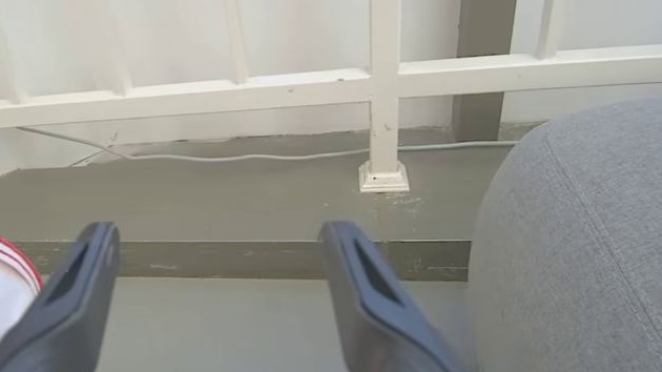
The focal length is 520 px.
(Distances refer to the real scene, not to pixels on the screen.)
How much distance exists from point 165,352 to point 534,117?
73.1 centimetres

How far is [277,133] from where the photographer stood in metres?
1.06

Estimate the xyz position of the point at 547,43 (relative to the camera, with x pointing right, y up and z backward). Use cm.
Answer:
(26.3, 17.7, -72.4)

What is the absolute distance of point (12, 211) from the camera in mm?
826

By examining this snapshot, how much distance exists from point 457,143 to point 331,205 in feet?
0.87

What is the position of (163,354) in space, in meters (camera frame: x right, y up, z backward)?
(-0.219, -0.227, -0.655)

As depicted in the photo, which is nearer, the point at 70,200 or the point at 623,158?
the point at 623,158

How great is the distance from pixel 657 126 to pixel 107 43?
64.2 cm

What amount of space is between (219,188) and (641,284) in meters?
0.64

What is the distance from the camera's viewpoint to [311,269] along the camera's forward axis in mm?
755

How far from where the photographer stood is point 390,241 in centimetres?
72.7

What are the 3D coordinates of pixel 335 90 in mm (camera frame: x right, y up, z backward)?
(5, 132, -749)

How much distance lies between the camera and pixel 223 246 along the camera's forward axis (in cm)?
74.0

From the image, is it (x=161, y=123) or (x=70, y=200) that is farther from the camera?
(x=161, y=123)

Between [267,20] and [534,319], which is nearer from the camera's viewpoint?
[534,319]

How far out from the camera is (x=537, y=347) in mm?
370

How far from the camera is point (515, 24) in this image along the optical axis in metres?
0.90

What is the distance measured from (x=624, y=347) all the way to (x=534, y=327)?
0.08 meters

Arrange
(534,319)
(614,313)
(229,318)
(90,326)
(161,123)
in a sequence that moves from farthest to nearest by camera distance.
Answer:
(161,123)
(229,318)
(534,319)
(614,313)
(90,326)

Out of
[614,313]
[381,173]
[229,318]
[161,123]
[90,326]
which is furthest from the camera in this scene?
[161,123]

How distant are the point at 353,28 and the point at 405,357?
0.92 metres

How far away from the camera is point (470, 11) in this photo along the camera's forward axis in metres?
0.88

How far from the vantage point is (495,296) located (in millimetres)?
458
